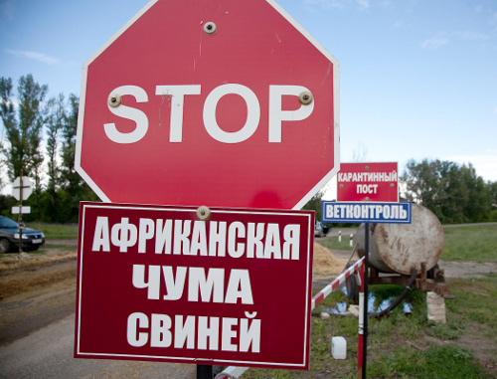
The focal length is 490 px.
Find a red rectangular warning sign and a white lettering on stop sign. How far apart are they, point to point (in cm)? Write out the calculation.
Red rectangular warning sign: at (194, 285), depth ≈ 126.2 cm
White lettering on stop sign: at (209, 111), depth ≈ 133.6 cm
Difference in the image plane ≈ 45.8 cm
Depth difference = 133.6 - 126.2 = 7.4 cm
Distance = sqrt(difference in the image plane^2 + depth difference^2) = sqrt(45.8^2 + 7.4^2) = 46.4 cm
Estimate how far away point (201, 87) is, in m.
1.349
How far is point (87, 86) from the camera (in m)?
1.364
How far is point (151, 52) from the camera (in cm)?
137.7
